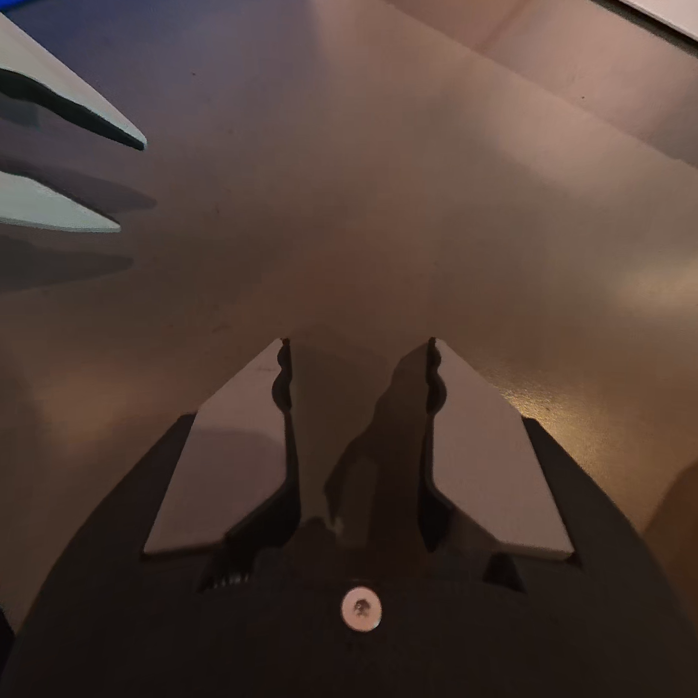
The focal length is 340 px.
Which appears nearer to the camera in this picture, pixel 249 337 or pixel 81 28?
pixel 249 337

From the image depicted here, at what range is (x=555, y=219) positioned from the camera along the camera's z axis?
0.561 ft

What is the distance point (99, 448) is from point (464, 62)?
10.84 inches

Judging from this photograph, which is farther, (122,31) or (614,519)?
(122,31)

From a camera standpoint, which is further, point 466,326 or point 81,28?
point 81,28

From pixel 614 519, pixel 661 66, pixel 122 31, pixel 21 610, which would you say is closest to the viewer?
pixel 614 519

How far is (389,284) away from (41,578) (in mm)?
189

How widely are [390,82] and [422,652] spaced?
9.84 inches

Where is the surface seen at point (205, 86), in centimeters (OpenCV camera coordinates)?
(-8.2, -15.0, 21.3)

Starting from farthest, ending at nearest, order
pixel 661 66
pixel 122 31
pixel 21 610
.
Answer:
1. pixel 122 31
2. pixel 661 66
3. pixel 21 610

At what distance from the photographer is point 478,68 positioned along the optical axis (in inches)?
8.03

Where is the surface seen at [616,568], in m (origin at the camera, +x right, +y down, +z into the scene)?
(0.046, 0.038, 0.055)

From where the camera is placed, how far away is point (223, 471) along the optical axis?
0.246 feet

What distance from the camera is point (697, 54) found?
19.7cm

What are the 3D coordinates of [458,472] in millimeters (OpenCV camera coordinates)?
(24, 28, 74)

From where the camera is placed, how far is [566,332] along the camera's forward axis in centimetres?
15.2

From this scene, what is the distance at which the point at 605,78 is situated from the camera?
19.6 centimetres

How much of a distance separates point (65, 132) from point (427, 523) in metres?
0.27

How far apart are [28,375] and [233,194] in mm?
130

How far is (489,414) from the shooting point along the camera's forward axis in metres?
0.09

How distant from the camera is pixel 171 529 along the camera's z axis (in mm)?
63

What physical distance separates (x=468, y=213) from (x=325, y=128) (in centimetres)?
9.2

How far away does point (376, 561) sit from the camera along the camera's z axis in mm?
129
